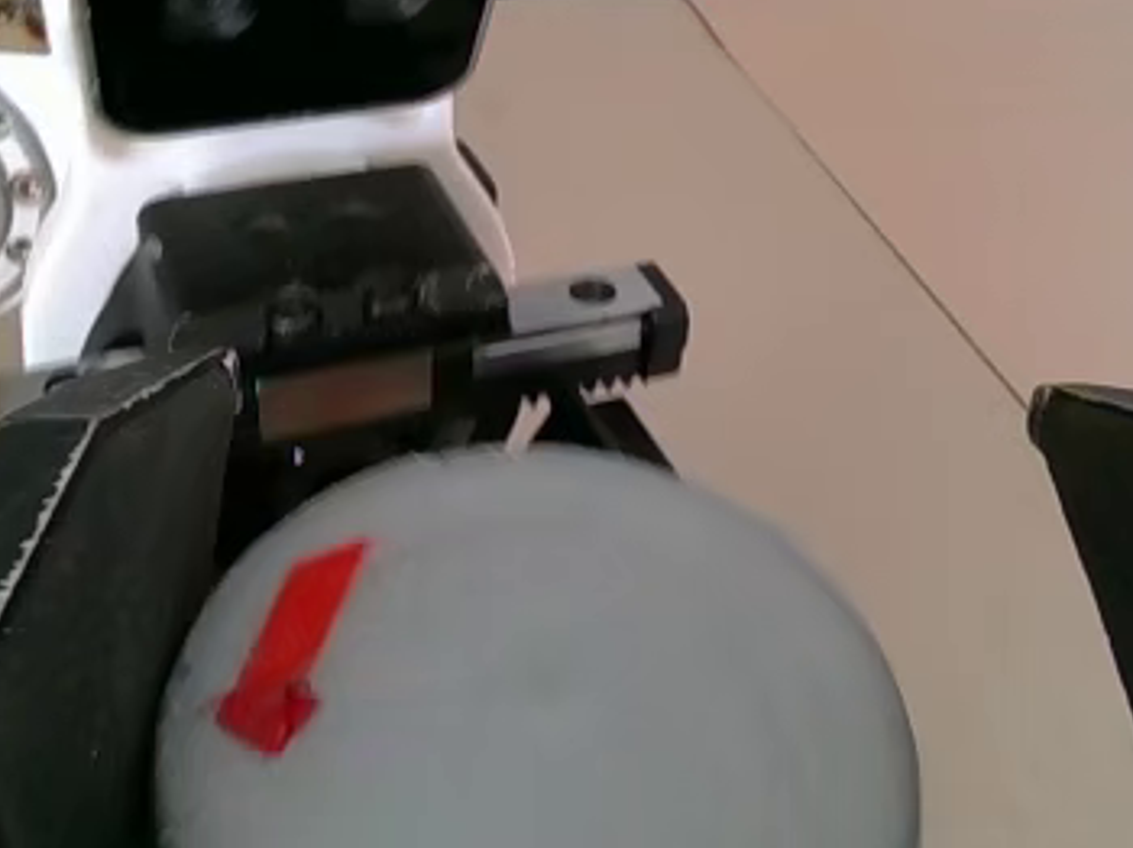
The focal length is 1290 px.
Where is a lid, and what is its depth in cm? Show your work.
Pixel: (522, 684)
Edge pixels: (178, 665), (916, 800)
Apparent size = √((916 − 178)² + (800 − 665)²) = 750 px
Actual size ≈ 4.7 cm
Distance from the camera = focal length × actual size ÷ apparent size = 1290 × 4.7 ÷ 750 = 8.1 cm
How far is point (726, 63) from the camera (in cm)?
60.4
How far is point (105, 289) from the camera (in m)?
0.149
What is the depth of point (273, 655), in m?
0.081
